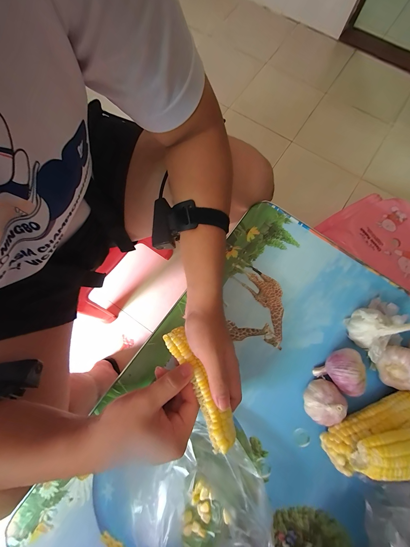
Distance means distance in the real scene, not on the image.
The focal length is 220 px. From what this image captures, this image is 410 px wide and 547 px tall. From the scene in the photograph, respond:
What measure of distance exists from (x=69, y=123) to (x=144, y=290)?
0.69 metres

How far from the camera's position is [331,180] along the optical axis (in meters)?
1.00

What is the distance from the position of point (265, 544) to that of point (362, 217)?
0.74 meters

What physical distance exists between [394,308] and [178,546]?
0.41 m

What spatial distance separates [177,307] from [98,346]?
595mm

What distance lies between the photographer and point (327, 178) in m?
1.01

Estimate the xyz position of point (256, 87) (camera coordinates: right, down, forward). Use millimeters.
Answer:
(264, -950, 1123)

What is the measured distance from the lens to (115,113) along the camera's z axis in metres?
0.40

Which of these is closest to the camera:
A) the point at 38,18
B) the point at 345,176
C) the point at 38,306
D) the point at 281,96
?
the point at 38,18

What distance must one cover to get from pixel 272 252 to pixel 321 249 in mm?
79

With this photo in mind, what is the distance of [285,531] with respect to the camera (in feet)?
0.89

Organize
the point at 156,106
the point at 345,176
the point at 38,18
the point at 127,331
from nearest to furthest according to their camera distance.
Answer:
the point at 38,18 < the point at 156,106 < the point at 127,331 < the point at 345,176

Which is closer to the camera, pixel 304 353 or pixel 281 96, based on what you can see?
pixel 304 353

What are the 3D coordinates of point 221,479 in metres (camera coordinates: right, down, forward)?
(0.020, 0.256, 0.274)

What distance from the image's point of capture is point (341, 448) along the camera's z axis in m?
0.26

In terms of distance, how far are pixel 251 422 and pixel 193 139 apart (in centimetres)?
37.5

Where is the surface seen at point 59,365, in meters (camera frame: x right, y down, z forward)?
(-0.238, 0.151, 0.360)

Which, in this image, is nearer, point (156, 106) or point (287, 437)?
point (156, 106)

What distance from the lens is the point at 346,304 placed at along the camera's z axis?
0.33m

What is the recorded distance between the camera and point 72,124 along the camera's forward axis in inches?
7.73

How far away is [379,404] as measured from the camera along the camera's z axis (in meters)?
0.28

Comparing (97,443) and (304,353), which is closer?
(97,443)

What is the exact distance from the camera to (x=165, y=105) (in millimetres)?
223
